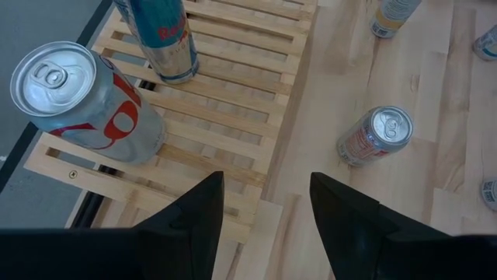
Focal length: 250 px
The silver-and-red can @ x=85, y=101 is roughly 2.5 inches across.
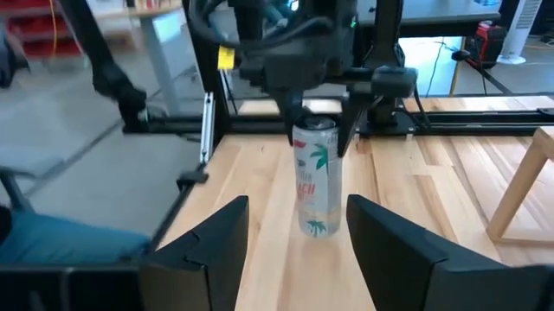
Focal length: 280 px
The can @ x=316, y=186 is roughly 2.1 inches across.
